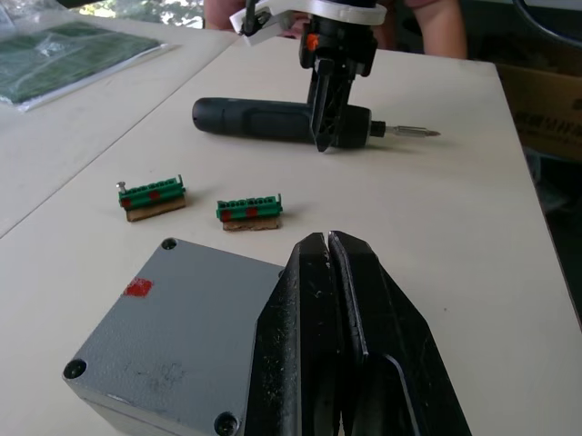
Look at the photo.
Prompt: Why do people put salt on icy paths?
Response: To melt the ice

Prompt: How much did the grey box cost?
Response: Can't tell from the photo

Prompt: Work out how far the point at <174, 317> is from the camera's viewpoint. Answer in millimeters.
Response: 152 millimeters

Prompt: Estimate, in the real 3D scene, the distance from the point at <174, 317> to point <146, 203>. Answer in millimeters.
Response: 142 millimeters

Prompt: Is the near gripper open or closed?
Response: Closed, or very nearly

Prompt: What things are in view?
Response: Grey box, two green connectors, black screwdriver, robot grippers, plastic bag, table

